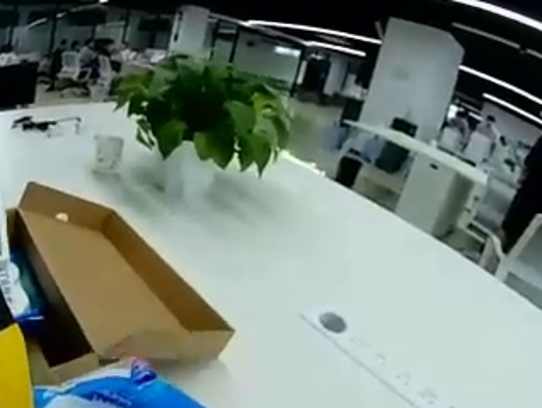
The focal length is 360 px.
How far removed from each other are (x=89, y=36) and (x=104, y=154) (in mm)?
6105

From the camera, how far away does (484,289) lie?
73.4 cm

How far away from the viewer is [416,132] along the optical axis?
5076 mm

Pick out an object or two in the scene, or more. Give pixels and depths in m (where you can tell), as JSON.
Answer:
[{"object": "potted plant", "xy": [203, 113], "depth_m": 0.657}, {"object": "long white table", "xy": [433, 326], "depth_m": 0.537}, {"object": "round cable port", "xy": [333, 323]}]

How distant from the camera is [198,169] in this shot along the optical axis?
0.746 metres

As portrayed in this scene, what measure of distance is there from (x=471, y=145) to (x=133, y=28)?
5.927 meters

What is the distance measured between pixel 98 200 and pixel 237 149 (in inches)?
11.76

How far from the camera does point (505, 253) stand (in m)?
1.719

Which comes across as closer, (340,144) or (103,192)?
(103,192)

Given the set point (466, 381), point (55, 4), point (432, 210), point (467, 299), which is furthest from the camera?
point (55, 4)

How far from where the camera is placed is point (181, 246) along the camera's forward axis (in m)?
0.572

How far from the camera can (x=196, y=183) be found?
0.760 meters

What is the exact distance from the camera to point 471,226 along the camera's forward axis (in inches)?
107.21

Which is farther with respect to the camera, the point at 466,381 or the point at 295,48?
the point at 295,48

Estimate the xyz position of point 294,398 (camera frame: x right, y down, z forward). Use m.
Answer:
(0.027, 0.204, 0.343)

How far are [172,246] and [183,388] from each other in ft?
0.921

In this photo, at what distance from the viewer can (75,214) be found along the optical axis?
47.4 cm

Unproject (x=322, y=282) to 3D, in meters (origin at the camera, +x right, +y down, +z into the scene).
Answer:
(0.086, 0.127, 0.580)
